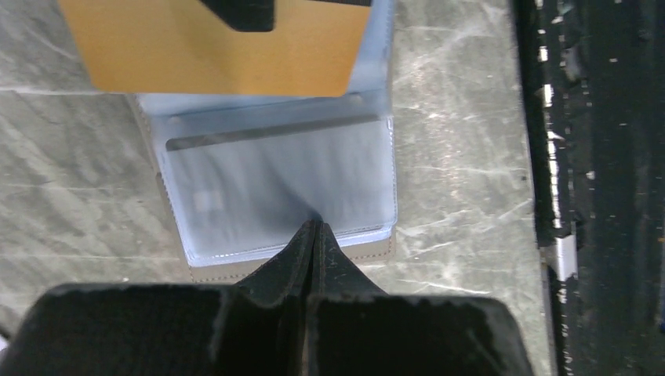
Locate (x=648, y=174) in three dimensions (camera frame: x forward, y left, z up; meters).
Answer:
(0.170, -0.162, 0.008)

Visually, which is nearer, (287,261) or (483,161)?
(287,261)

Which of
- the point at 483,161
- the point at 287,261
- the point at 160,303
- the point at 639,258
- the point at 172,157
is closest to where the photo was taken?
the point at 160,303

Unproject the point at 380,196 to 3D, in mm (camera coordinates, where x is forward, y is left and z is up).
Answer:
(149, -22, -3)

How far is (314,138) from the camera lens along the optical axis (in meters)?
0.137

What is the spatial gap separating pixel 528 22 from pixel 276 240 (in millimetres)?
142

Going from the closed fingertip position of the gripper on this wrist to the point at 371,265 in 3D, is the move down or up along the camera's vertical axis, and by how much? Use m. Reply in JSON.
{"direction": "down", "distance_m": 0.022}

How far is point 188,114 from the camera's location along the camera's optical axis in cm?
13.2

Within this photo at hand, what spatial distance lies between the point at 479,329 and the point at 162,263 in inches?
6.55

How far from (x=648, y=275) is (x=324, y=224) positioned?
0.653 ft

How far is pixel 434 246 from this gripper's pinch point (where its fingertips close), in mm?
66

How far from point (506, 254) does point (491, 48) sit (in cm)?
10.6

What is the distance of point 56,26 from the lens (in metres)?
0.125

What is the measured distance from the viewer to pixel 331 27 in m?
0.106

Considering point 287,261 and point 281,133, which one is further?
point 281,133

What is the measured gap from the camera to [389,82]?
0.142m

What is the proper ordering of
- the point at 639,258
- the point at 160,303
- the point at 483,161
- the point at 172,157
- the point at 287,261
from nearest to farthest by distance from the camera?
the point at 160,303
the point at 287,261
the point at 172,157
the point at 483,161
the point at 639,258

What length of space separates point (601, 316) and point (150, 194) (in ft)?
0.861

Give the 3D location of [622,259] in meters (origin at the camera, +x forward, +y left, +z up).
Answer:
(0.189, -0.165, -0.039)

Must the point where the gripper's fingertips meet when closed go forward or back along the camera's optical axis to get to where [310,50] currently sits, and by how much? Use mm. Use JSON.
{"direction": "back", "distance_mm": 39}

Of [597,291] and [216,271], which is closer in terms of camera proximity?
[216,271]

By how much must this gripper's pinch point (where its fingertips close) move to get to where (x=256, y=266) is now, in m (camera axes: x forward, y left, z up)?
(0.014, 0.030, -0.019)

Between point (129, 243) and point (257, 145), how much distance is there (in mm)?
83

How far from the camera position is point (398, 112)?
149 mm

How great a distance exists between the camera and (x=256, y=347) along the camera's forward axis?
44mm

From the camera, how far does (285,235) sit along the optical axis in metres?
0.152

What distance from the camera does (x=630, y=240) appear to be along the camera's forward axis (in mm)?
185
